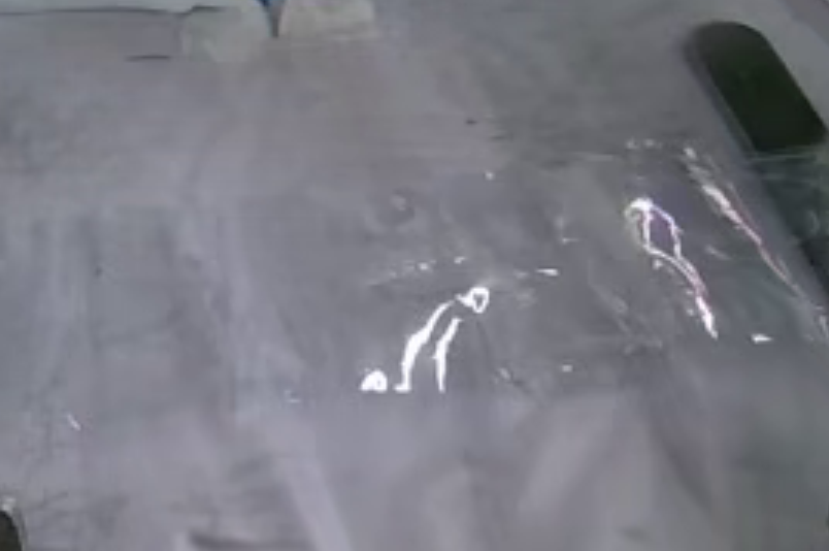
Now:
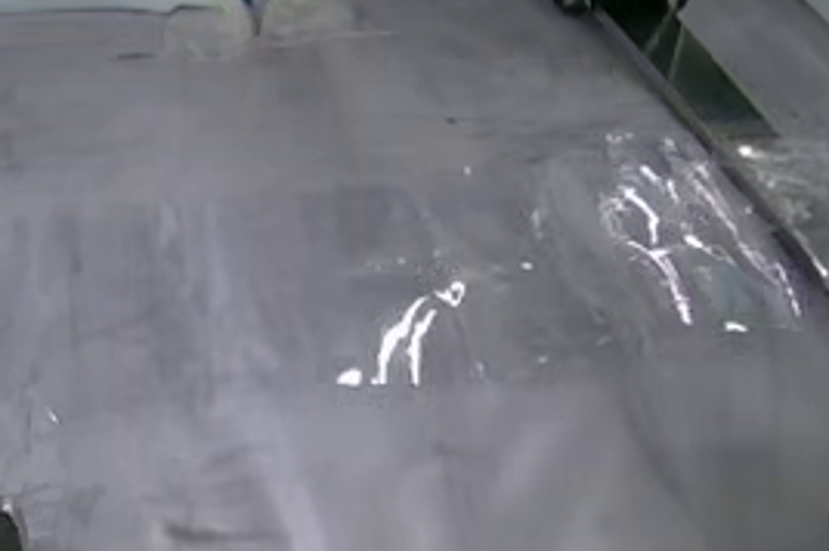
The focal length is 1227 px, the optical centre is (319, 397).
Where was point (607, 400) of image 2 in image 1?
[634, 410]
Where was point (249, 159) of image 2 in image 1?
[268, 162]
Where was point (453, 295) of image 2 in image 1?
[477, 301]
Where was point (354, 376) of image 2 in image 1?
[378, 382]
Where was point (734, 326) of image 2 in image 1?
[760, 337]
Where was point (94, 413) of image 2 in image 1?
[116, 420]
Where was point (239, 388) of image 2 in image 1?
[263, 395]
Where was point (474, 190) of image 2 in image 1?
[496, 195]
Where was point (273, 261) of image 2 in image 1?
[294, 266]
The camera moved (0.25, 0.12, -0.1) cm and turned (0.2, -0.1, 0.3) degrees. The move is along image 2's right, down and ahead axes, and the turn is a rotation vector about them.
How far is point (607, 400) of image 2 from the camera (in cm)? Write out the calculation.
Same point in image 1: (634, 410)
Lens distortion: small
Without the rotation = (634, 410) rotated by (-0.2, 0.1, -0.3) degrees = (636, 413)
Parallax in x = 636 − 607 = 29 px
Pixels from centre = 636 − 319 = 317 px
Depth = (focal length × move right − pixels from centre × move ahead) ÷ parallax = (1227 × 0.25 − 317 × (-0.1)) ÷ 29 = (306.75 − (-31.7)) ÷ 29 = 338.45 ÷ 29 = 11.7 cm
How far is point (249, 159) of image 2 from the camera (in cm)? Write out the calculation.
Same point in image 1: (268, 162)
Lens distortion: small
Without the rotation = (268, 162) rotated by (-0.2, 0.1, -0.3) degrees = (269, 167)
Parallax in x = 269 − 249 = 20 px
Pixels from centre = 269 − 319 = -50 px
Depth = (focal length × move right − pixels from centre × move ahead) ÷ parallax = (1227 × 0.25 − (-50) × (-0.1)) ÷ 20 = (306.75 − 5) ÷ 20 = 301.75 ÷ 20 = 15.1 cm
